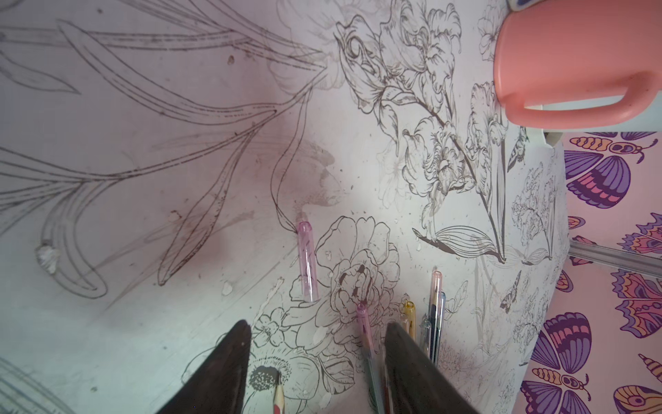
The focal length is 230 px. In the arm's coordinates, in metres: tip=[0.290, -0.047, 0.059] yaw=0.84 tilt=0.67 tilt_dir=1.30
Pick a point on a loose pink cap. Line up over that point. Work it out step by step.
Loose pink cap: pixel (307, 257)
Spot straight below the gripper: (269, 281)
Offset right in the picture ≈ 0.025 m
Offset up in the picture ≈ 0.008 m
Picture right, in the arm's axes = (cos(yaw), sin(yaw)) = (cos(0.84), sin(0.84)) = (0.667, 0.745)
Picture up, in the arm's axes = (-sin(yaw), cos(yaw)) = (-0.745, 0.667)
Move = offset right × picture right + offset up × picture up = 0.025 × (0.667, 0.745) + 0.008 × (-0.745, 0.667) = (0.011, 0.024) m
Goal = tip + move = (0.290, -0.047) + (0.011, 0.024) = (0.301, -0.023) m
Distance to move = √(0.011² + 0.024²) = 0.026 m
Already lined up (within 0.02 m)? 0.026 ≥ 0.02, so no
